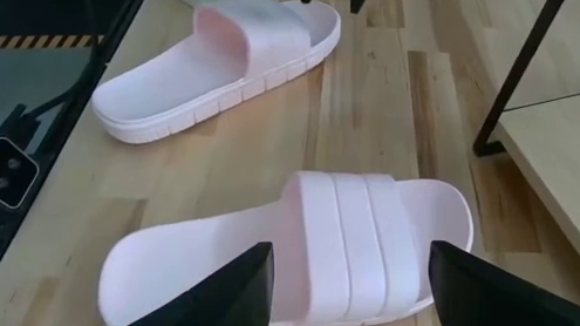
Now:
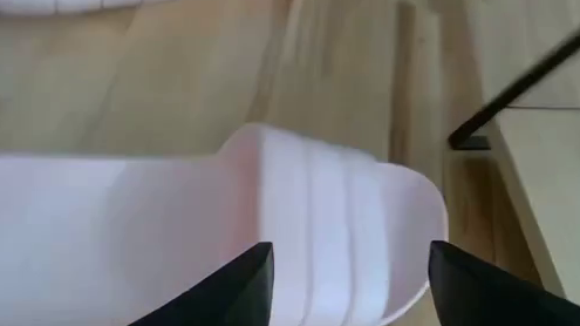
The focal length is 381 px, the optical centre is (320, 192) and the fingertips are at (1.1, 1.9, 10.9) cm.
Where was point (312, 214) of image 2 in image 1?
[344, 229]
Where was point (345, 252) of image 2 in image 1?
[375, 253]
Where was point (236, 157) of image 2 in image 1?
[288, 198]
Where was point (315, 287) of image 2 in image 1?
[354, 283]
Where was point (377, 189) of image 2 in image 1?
[400, 202]
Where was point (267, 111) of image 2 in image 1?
[315, 161]
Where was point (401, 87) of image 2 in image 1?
[422, 118]
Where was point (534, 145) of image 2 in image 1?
[542, 135]
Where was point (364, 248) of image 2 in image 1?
[391, 247]
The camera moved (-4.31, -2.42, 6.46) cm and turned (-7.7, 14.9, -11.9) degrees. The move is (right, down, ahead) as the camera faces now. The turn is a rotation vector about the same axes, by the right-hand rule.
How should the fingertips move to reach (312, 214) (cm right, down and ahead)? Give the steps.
Match in image 1: (344, 229)
Lens distortion: small
Without the rotation = (344, 229) rotated by (7.7, -14.9, 11.9) degrees = (242, 172)
Disparity in x = 242 − 312 = -70 px
Pixels from centre = 242 − 320 = -78 px
Depth = (focal length × move right − pixels from centre × move ahead) ÷ disparity = (381 × (-4.31) − (-78) × 6.46) ÷ (-70) = (-1642.11 − (-503.88)) ÷ (-70) = -1138.23 ÷ (-70) = 16.3 cm
Right of the camera = (x − centre x) × depth ÷ focal length = (312 − 320) × 16.3 ÷ 381 = -0.3 cm
Down from the camera = (y − centre y) × depth ÷ focal length = (214 − 192) × 16.3 ÷ 381 = 0.9 cm
Offset = (right, down, depth) − fingertips = (-0.3, 0.9, 16.3) − (1.1, 1.9, 10.9) = (-1.4, -1.0, 5.4) cm
Between the fingers? no
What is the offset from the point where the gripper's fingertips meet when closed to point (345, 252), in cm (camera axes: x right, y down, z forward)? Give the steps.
Match in image 1: (375, 253)
Lens distortion: small
Without the rotation = (375, 253) rotated by (7.7, -14.9, 11.9) degrees = (268, 201)
Disparity in x = 268 − 345 = -77 px
Pixels from centre = 268 − 320 = -52 px
Depth = (focal length × move right − pixels from centre × move ahead) ÷ disparity = (381 × (-4.31) − (-52) × 6.46) ÷ (-77) = (-1642.11 − (-335.92)) ÷ (-77) = -1306.19 ÷ (-77) = 17.0 cm
Right of the camera = (x − centre x) × depth ÷ focal length = (345 − 320) × 17.0 ÷ 381 = 1.1 cm
Down from the camera = (y − centre y) × depth ÷ focal length = (252 − 192) × 17.0 ÷ 381 = 2.7 cm
Offset = (right, down, depth) − fingertips = (1.1, 2.7, 17.0) − (1.1, 1.9, 10.9) = (0.0, 0.8, 6.1) cm
Between the fingers? no
